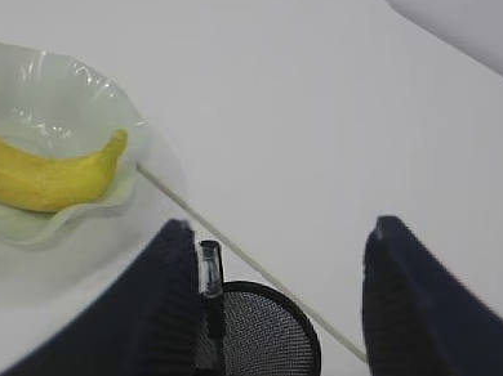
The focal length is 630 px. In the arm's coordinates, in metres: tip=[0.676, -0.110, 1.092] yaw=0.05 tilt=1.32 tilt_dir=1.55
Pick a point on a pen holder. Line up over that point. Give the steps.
Pen holder: at (257, 347)
Going straight down, the gripper lands: below the picture
Offset right in the picture ~ 0.075 m
Offset up in the picture ~ 0.137 m
Picture right, in the arm's axes = (cos(yaw), sin(yaw)) = (cos(0.05), sin(0.05)) = (0.999, 0.050)
Picture up, in the arm's axes = (-sin(yaw), cos(yaw)) = (-0.050, 0.999)
Move = offset right * picture right + offset up * picture up = 0.075 * (0.999, 0.050) + 0.137 * (-0.050, 0.999) = (0.068, 0.141) m
Target = tip + move = (0.676, -0.110) + (0.068, 0.141) = (0.744, 0.031) m
Distance to move = sqrt(0.068**2 + 0.141**2) = 0.157 m
Lined up already (within 0.02 m)? 0.157 >= 0.02, so no
